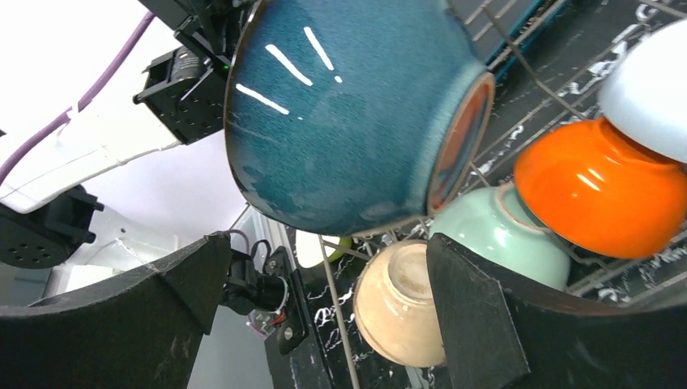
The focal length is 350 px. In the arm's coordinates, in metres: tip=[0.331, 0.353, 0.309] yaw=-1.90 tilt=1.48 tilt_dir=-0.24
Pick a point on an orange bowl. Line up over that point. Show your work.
Orange bowl: pixel (602, 188)
Spot straight below the gripper: (325, 239)
Offset right in the picture ≈ 0.087 m
Offset up in the picture ≈ 0.059 m
Picture right, in the arm's axes = (cos(yaw), sin(yaw)) = (cos(-1.90), sin(-1.90)) = (-0.323, -0.946)
Picture up, in the arm's axes = (-sin(yaw), cos(yaw)) = (0.946, -0.323)
Move = offset right * picture right + offset up * picture up = 0.087 * (-0.323, -0.946) + 0.059 * (0.946, -0.323) = (0.028, -0.101) m
Goal = tip + move = (0.331, 0.353) + (0.028, -0.101) = (0.359, 0.252) m
Distance to move = sqrt(0.028^2 + (-0.101)^2) = 0.105 m
Lined up to begin with (within 0.02 m)? 0.105 >= 0.02, so no
